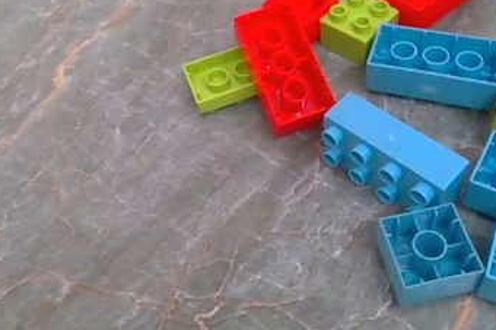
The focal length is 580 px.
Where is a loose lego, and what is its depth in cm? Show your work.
Pixel: (396, 151)
Edges: (323, 121), (457, 199)
Span in the image = sqrt((457 - 323)**2 + (199 - 121)**2) = 155 px
Actual span ~ 6.7 cm
Distance from the camera = focal length * actual span / span in the image = 580 * 6.7 / 155 = 25.1 cm
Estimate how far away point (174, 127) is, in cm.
31.3
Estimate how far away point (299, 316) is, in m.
0.24
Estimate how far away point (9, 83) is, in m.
0.35
